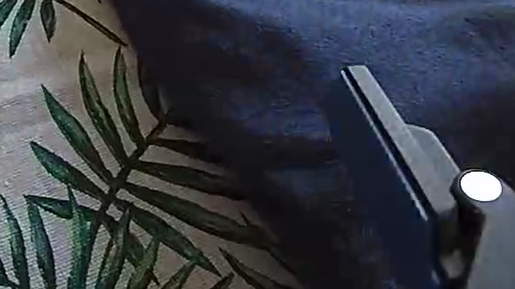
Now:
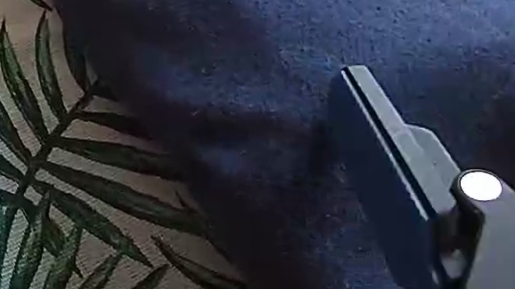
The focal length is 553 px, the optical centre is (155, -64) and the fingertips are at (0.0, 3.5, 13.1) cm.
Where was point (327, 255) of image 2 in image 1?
[376, 263]
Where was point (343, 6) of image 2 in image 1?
[390, 50]
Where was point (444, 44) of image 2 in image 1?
[474, 86]
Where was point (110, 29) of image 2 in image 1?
[181, 65]
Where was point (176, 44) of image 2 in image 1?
[242, 79]
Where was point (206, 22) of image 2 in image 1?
[270, 61]
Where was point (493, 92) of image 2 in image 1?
[512, 130]
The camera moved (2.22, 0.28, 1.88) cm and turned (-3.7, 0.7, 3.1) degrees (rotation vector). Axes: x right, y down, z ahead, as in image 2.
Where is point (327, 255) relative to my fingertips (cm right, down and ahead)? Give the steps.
Match in image 1: (376, 263)
Lens distortion: too large to triangulate
Estimated depth ≈ 10.4 cm
Right of the camera ≈ 3.8 cm
Down from the camera ≈ 7.1 cm
Offset = (right, down, depth) - fingertips = (3.8, 7.1, 10.4) - (0.0, 3.5, 13.1) = (3.8, 3.6, -2.7) cm
If I closed now, would that point be between the fingertips? no
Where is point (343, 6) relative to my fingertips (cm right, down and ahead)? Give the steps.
Match in image 1: (390, 50)
Lens distortion: too large to triangulate
Estimated depth ≈ 15.6 cm
Right of the camera ≈ 5.6 cm
Down from the camera ≈ 2.1 cm
Offset = (right, down, depth) - fingertips = (5.6, 2.1, 15.6) - (0.0, 3.5, 13.1) = (5.6, -1.4, 2.5) cm
If I closed now, would that point be between the fingertips? no
